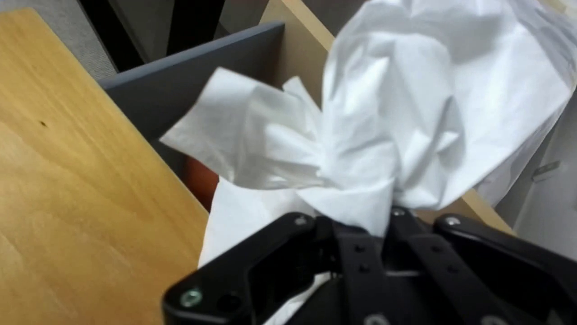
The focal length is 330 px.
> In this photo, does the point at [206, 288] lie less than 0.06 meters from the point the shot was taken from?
no
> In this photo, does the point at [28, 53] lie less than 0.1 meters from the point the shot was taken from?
no
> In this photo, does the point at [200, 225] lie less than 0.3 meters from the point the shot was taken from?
yes
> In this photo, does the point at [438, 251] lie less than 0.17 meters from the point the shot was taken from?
yes
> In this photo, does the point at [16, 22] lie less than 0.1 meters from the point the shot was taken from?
no
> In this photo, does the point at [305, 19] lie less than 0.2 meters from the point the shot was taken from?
no
